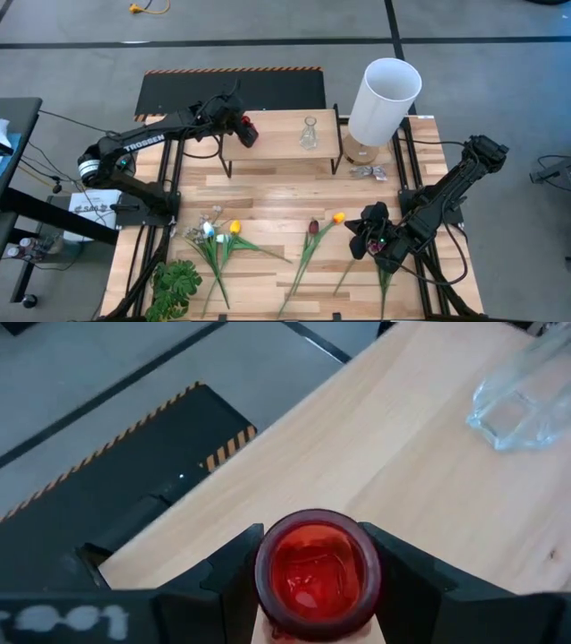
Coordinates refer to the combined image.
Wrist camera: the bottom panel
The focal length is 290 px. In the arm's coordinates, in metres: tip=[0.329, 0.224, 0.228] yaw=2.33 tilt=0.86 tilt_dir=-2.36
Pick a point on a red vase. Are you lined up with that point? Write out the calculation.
Red vase: pixel (316, 573)
Going straight down, the gripper lands at: (306, 580)
Gap right in the picture ~ -0.001 m
Gap up in the picture ~ -0.017 m (measured parallel to the ground, though from here the point appears above the landing spot)
Picture right, in the arm's axes = (cos(yaw), sin(yaw)) = (cos(2.33), sin(2.33)) = (-0.688, 0.725)
Picture up, in the arm's axes = (-sin(yaw), cos(yaw)) = (-0.725, -0.688)
Move = gap right * picture right + gap up * picture up = -0.001 * (-0.688, 0.725) + (-0.017) * (-0.725, -0.688) = (0.013, 0.011) m
Goal = tip + move = (0.329, 0.224) + (0.013, 0.011) = (0.342, 0.235) m
Length of the move = sqrt(0.013**2 + 0.011**2) = 0.017 m
Lined up (within 0.02 m)? 0.017 < 0.02, so yes
